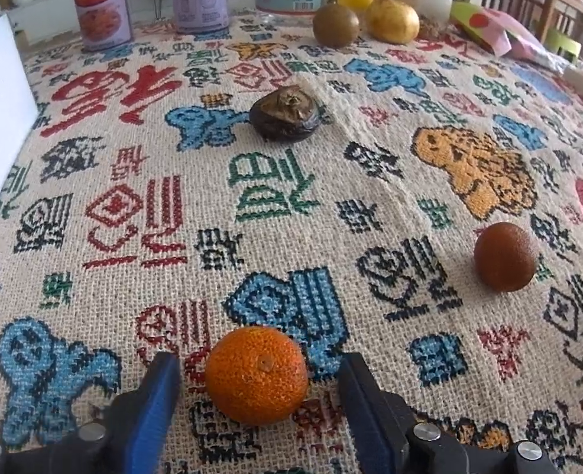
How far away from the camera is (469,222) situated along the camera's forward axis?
0.590ft

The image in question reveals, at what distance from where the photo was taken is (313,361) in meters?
0.126

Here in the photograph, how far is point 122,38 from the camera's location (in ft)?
1.140

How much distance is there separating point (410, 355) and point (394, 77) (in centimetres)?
25.8

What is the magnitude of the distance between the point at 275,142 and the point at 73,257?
13.1 centimetres

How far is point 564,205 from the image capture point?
20.4cm

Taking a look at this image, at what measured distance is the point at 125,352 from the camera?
122mm

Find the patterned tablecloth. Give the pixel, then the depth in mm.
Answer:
(379,184), 192 mm

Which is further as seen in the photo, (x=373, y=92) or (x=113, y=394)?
(x=373, y=92)

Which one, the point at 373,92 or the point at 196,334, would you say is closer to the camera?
the point at 196,334

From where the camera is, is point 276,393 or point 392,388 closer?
point 276,393

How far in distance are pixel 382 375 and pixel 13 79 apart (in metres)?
0.297

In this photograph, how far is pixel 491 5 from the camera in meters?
1.670

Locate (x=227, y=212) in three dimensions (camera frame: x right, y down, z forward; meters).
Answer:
(-0.030, -0.012, 0.173)

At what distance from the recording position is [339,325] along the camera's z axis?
13.7 cm

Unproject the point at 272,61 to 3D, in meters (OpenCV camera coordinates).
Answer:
(-0.014, -0.161, 0.307)

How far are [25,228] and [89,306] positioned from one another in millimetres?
74

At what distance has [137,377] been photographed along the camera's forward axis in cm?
11.6

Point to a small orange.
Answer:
(257, 374)
